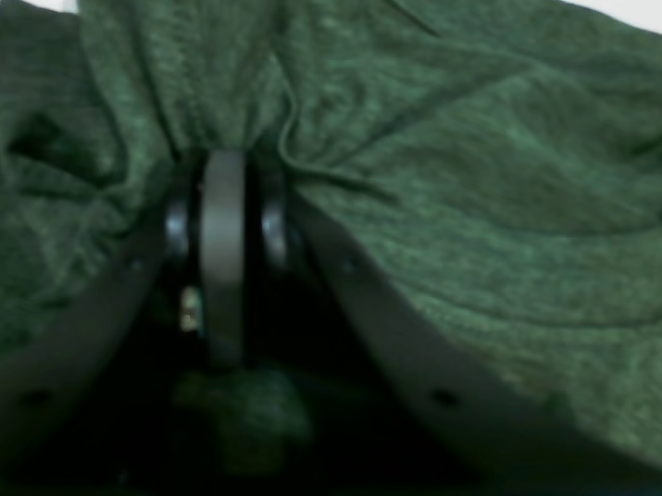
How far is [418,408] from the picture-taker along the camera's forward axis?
0.058 m

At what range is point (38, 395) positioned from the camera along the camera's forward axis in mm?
53

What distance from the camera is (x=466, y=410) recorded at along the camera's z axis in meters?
0.059

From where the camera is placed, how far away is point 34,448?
0.152ft

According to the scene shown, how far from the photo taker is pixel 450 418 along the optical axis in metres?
0.057

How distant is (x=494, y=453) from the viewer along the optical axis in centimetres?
5.3

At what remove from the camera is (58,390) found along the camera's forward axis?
0.179 ft

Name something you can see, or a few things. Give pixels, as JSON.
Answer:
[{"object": "T-shirt", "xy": [510, 205]}]
